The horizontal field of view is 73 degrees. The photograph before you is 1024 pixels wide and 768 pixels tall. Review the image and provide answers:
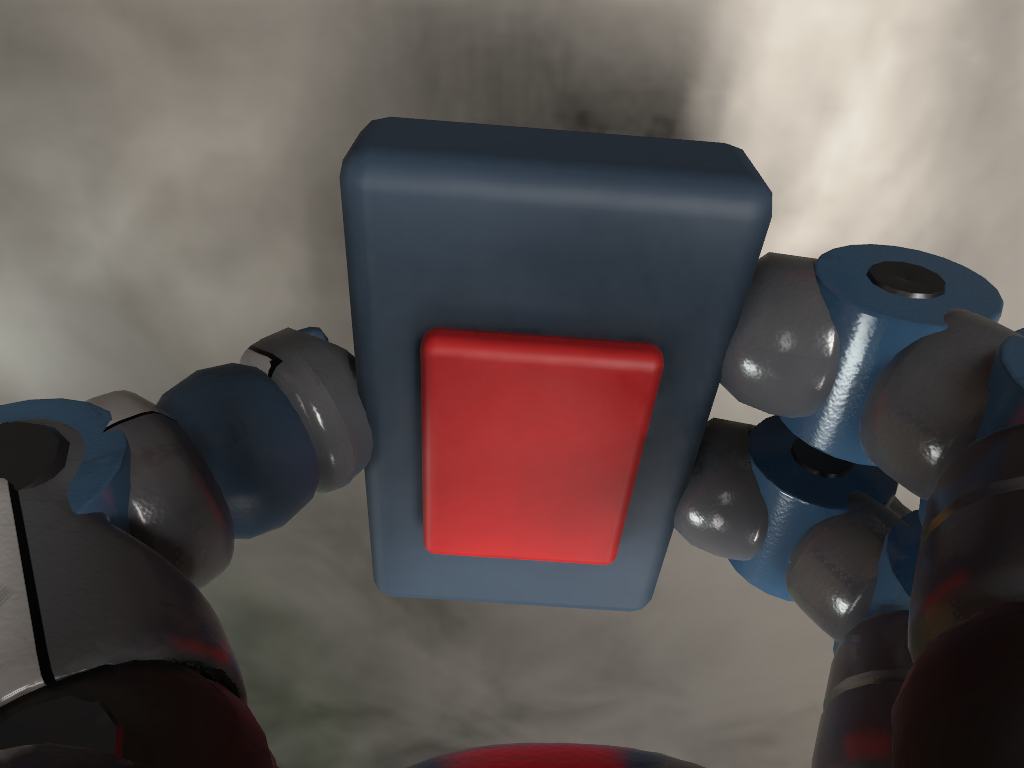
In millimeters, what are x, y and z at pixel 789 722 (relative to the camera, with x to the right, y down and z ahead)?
(104, 127, 261)

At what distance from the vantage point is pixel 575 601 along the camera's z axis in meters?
0.121

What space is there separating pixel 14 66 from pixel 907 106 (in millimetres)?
163

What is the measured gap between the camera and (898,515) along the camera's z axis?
97mm

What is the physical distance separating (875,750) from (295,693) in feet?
0.754

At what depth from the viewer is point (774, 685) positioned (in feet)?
0.806

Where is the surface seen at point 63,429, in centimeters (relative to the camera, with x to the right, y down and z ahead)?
(-5.1, 0.5, 7.9)

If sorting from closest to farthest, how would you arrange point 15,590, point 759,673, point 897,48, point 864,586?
point 15,590 < point 864,586 < point 897,48 < point 759,673

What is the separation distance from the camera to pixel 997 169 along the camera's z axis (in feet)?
0.440

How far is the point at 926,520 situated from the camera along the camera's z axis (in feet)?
0.226

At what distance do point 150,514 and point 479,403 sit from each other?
0.040m

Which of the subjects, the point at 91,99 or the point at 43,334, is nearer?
the point at 91,99

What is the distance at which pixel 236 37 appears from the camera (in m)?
0.122

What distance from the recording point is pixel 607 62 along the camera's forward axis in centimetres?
12.4

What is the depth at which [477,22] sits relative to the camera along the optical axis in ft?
0.395

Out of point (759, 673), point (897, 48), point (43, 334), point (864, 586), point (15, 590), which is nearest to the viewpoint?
point (15, 590)

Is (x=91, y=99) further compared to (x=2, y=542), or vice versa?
(x=91, y=99)

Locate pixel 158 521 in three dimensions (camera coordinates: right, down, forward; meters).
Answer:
(-0.040, 0.015, 0.078)

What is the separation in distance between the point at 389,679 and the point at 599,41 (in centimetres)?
21.6

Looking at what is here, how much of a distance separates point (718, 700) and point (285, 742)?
169 mm

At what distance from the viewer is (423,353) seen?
0.084 meters

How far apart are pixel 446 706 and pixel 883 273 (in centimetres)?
22.9

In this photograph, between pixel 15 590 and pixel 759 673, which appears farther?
pixel 759 673
